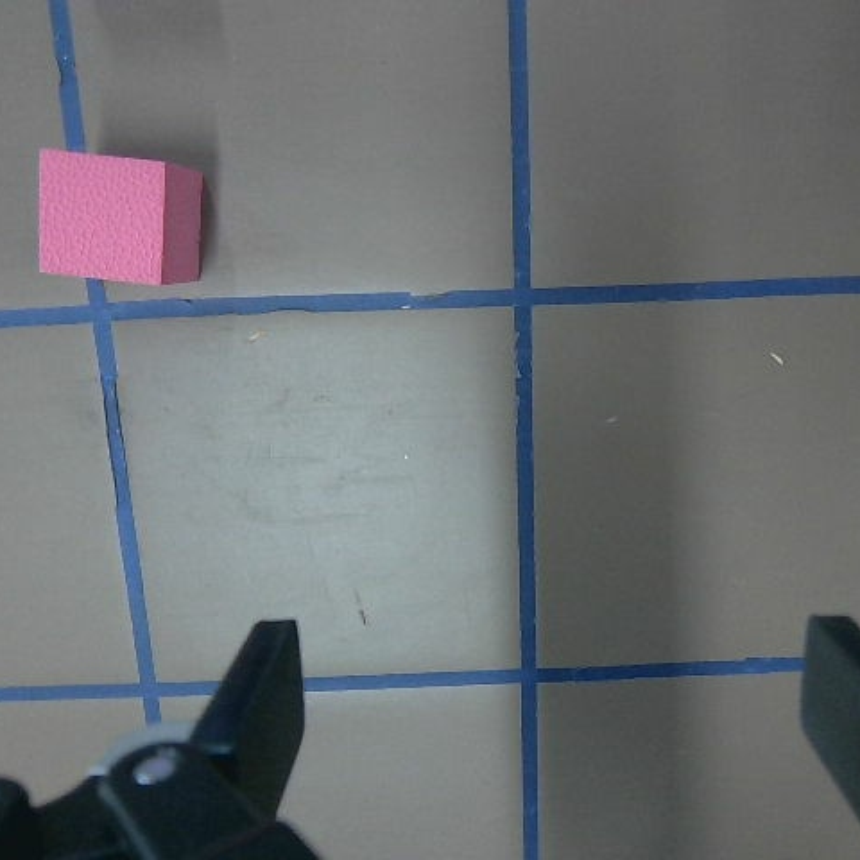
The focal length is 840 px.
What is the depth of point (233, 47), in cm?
44.7
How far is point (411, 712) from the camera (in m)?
0.543
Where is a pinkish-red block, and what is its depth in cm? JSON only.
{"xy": [120, 219], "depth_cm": 40.8}
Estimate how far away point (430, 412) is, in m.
0.497
